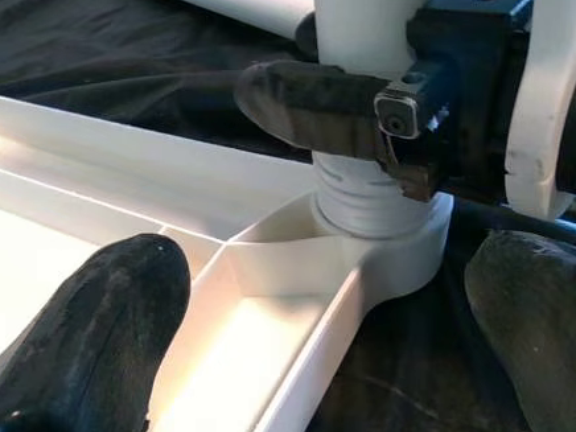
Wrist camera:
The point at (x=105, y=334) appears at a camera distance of 67 millimeters.
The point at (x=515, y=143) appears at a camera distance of 122 millimeters.
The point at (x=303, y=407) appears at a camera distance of 166 millimeters.
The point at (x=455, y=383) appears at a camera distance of 180 millimeters.
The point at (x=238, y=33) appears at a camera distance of 373 millimeters.
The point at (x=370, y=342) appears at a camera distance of 196 millimeters.
